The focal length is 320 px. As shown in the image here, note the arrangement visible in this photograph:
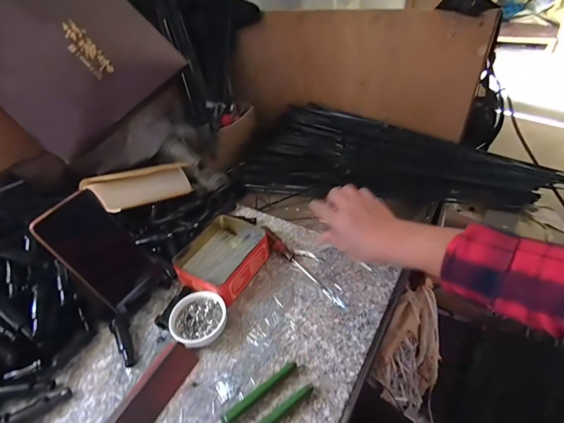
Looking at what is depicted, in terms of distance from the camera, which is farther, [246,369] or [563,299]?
[246,369]

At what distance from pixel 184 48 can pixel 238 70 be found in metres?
0.136

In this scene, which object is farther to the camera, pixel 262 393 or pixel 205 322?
pixel 205 322

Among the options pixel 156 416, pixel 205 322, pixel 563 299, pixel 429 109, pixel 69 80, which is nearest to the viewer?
pixel 563 299

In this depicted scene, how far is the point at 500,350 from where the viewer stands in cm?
79.2

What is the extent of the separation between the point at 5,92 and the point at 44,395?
39.3 cm

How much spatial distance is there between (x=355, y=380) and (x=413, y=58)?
1.861 ft

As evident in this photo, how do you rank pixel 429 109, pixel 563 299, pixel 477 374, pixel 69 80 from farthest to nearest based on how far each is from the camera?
pixel 477 374 > pixel 429 109 > pixel 69 80 > pixel 563 299

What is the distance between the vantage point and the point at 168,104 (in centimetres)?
65.9

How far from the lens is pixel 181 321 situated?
1.404ft

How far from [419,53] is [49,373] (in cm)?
75.8

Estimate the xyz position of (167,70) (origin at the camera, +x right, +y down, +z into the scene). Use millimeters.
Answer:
(-207, -254, 583)

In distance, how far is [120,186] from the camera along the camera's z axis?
21.55 inches

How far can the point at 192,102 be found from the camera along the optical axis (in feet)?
2.269

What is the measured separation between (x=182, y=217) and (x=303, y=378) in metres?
0.326

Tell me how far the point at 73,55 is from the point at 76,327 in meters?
0.392

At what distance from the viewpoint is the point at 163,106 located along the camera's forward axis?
654mm

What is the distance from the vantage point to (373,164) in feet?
2.039

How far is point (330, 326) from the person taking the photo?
1.396 ft

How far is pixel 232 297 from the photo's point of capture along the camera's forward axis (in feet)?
1.494

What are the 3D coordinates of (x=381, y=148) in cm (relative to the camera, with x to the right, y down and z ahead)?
(19.5, -12.4, 63.3)

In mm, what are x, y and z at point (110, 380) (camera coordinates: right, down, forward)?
(-212, 208, 398)

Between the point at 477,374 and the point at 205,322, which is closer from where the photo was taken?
the point at 205,322
